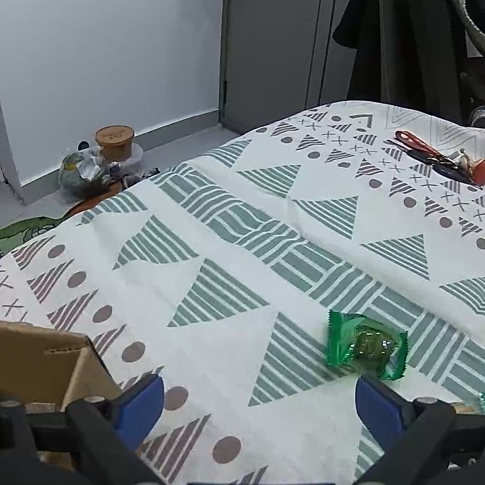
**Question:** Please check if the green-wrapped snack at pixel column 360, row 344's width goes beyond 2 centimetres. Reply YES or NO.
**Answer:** YES.

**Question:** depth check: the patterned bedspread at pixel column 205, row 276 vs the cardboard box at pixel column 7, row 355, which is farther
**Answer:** In terms of distance to the camera, between the patterned bedspread at pixel column 205, row 276 and the cardboard box at pixel column 7, row 355 the larger belongs to the patterned bedspread.

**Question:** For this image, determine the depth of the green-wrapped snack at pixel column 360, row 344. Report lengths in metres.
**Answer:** The distance between the lens and the green-wrapped snack at pixel column 360, row 344 is 0.242 metres.

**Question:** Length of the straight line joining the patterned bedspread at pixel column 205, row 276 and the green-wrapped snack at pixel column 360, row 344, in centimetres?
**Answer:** Straight-line distance, the patterned bedspread at pixel column 205, row 276 to the green-wrapped snack at pixel column 360, row 344: 13.9 centimetres.

